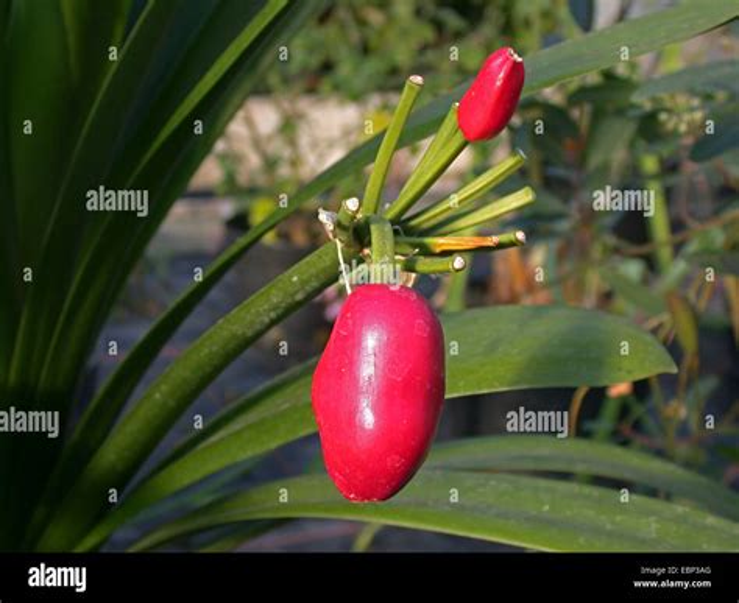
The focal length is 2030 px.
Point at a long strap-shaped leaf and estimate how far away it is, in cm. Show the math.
Position in the image: (465, 376)
Opposite edges: (91, 535), (647, 334)
Size in pixels = √((647 − 91)² + (535 − 334)²) = 591 px
Real size ≈ 11.2 cm
Depth = focal length × real size / size in pixels = 2030 × 11.2 / 591 = 38.5 cm
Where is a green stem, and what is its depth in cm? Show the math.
Position in the image: (181, 393)
Opposite edges: (38, 546), (328, 243)
Size in pixels = √((328 − 38)² + (546 − 243)²) = 419 px
Real size ≈ 7.4 cm
Depth = focal length × real size / size in pixels = 2030 × 7.4 / 419 = 35.9 cm
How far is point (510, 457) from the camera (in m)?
0.429
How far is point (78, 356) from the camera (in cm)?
38.1
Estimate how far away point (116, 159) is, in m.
0.367
